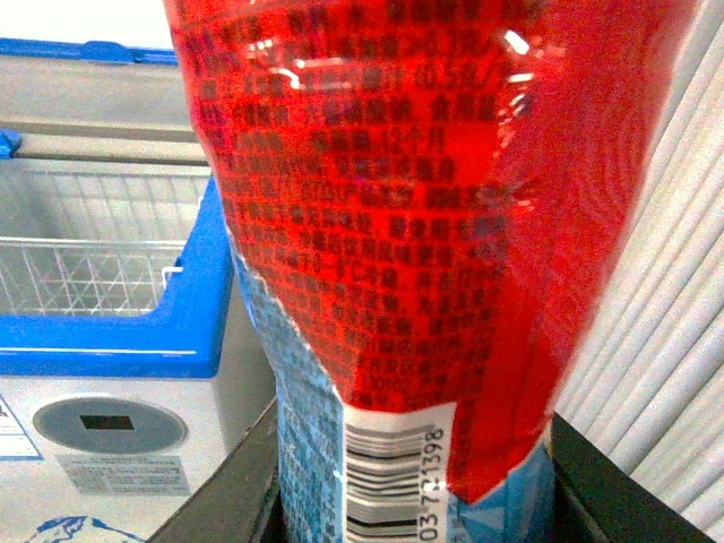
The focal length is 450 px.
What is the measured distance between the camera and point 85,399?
31.4 centimetres

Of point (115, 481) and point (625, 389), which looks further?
point (625, 389)

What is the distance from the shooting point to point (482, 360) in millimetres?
57

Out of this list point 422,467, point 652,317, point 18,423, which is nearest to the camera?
point 422,467

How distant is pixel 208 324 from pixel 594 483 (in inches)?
11.24

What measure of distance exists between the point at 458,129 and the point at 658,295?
0.517 m

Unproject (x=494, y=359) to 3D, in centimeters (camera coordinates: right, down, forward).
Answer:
(1.7, 1.1, 5.8)

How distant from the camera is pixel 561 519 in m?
0.070

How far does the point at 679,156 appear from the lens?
1.454 feet

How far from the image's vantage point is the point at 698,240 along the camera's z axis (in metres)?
0.423

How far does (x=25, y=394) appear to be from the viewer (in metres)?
0.305

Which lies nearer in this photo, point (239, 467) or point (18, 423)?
point (239, 467)

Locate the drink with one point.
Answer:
(430, 226)

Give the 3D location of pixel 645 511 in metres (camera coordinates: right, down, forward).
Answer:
(0.039, 0.032, 0.061)

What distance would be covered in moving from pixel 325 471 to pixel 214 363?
0.875ft

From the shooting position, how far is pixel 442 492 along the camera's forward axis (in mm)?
59

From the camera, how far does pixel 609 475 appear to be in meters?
0.068
